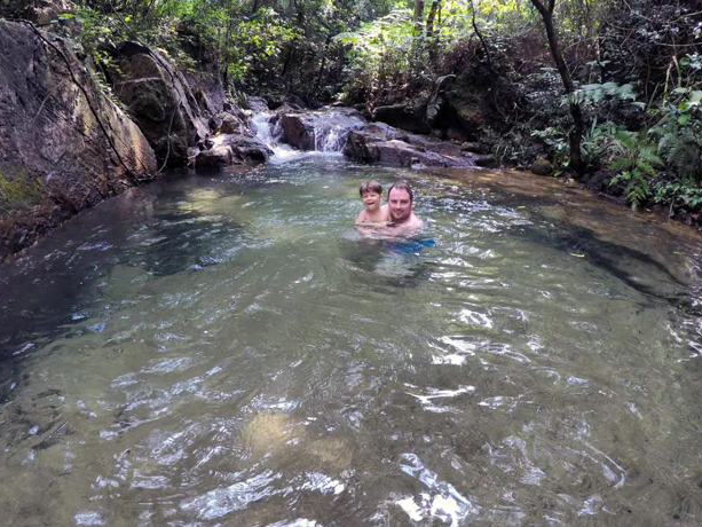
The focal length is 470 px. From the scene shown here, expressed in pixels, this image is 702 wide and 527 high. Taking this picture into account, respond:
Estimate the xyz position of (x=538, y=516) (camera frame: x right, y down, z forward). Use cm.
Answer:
(78, 105, 194)

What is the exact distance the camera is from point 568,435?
239cm

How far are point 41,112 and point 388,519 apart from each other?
6698 millimetres

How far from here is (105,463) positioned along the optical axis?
2.23m

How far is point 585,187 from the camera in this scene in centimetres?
918

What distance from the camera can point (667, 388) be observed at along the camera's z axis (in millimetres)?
2799

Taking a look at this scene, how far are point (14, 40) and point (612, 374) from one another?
744 cm

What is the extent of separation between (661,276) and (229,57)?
48.4 feet

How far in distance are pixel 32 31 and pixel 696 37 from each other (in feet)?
35.6

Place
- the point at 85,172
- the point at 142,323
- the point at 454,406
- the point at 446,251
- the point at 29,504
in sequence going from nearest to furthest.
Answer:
the point at 29,504
the point at 454,406
the point at 142,323
the point at 446,251
the point at 85,172

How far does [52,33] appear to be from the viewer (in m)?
7.03

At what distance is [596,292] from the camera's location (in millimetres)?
4179

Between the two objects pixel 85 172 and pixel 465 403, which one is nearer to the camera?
pixel 465 403

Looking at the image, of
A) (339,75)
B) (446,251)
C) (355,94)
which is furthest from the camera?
(339,75)

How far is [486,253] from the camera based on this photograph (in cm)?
513

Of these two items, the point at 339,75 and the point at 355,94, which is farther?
the point at 339,75

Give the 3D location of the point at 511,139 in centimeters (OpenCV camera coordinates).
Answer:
(426, -330, 1241)

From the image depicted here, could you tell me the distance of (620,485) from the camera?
2.08m

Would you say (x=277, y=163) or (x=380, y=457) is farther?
(x=277, y=163)

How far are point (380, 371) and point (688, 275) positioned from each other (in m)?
3.76

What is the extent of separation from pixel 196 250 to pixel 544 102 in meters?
10.2

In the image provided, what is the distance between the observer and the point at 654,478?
6.95 feet

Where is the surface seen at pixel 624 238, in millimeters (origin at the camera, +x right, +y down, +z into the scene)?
(3499, -315, 5944)
